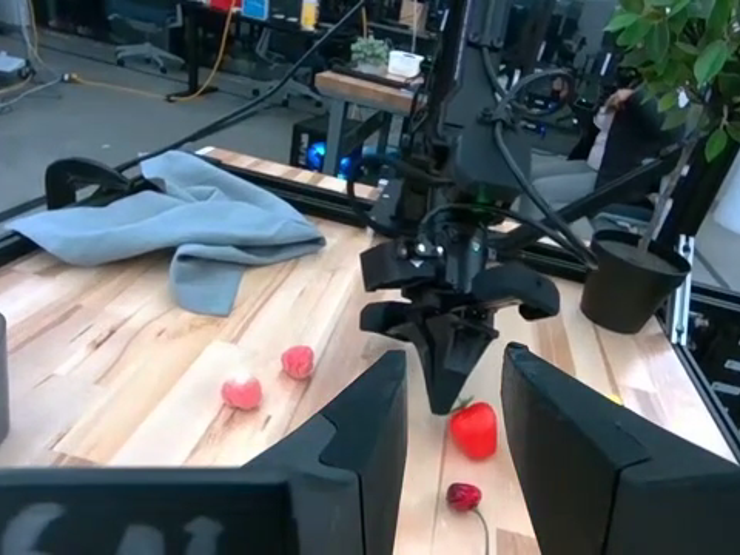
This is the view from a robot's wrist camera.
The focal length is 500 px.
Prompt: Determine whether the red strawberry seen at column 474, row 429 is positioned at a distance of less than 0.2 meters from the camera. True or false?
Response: false

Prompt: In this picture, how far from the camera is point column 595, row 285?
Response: 0.609 meters

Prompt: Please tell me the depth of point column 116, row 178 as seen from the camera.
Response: 0.657 meters

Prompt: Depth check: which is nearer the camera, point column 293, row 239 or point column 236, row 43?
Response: point column 293, row 239

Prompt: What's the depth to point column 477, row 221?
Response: 0.412 meters

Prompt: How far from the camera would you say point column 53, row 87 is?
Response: 4.153 meters

